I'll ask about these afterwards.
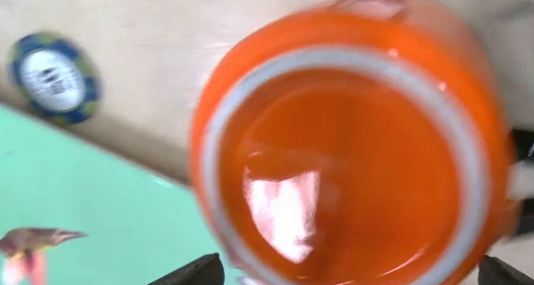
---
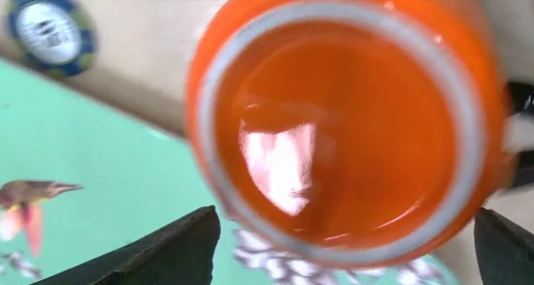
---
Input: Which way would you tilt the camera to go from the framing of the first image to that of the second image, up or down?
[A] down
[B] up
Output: A
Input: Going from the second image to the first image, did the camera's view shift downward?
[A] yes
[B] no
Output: B
